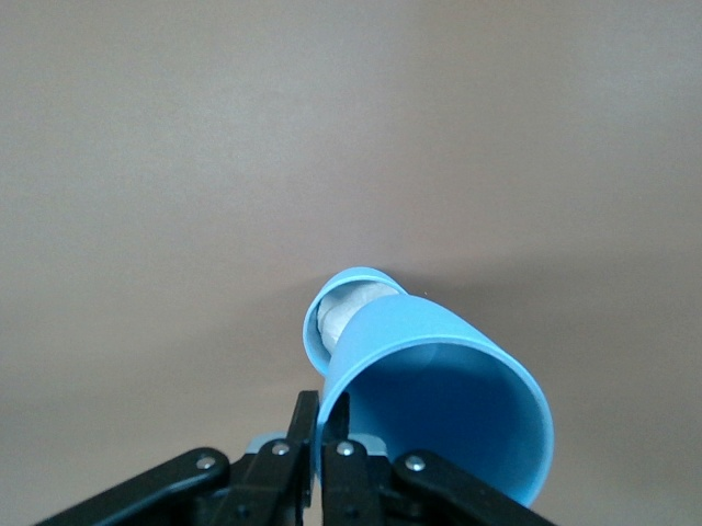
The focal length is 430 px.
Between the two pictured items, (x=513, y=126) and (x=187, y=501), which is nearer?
(x=187, y=501)

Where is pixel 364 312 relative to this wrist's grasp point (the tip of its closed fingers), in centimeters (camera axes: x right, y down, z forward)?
(1.6, -3.8, 2.6)

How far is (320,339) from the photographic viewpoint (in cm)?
29.5

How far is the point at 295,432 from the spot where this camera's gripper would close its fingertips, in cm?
3.7

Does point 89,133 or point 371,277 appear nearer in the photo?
point 371,277

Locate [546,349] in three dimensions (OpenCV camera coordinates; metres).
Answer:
(0.179, 0.078, 0.391)

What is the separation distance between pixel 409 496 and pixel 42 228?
0.403 metres

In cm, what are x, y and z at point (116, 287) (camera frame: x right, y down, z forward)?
(-21.3, 2.1, 38.0)

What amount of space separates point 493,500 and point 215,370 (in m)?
0.340

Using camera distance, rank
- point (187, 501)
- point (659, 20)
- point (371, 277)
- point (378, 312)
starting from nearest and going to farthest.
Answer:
point (187, 501) → point (378, 312) → point (371, 277) → point (659, 20)

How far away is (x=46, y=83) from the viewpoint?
352mm

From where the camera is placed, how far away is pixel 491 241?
14.77 inches

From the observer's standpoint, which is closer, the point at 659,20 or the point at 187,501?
the point at 187,501

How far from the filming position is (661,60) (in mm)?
352

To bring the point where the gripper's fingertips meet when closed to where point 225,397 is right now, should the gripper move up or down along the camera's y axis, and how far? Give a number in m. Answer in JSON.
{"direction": "down", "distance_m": 0.065}

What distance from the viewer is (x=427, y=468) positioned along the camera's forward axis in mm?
107

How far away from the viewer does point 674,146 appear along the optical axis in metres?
0.362

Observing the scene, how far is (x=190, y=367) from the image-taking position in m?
0.392

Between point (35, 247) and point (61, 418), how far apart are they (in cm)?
16.4

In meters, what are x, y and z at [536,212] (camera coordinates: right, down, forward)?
(0.161, -0.046, 0.371)

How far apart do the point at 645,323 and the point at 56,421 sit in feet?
1.838

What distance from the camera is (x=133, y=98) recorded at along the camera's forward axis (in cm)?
35.4

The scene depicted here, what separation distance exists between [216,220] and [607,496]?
46.1 cm

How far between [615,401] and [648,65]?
0.302 metres

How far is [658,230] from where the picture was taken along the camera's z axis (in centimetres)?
37.4

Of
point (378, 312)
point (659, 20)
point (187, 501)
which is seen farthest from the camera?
point (659, 20)

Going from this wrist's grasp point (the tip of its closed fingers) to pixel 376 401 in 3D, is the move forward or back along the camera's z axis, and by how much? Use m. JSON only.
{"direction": "forward", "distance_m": 0.059}
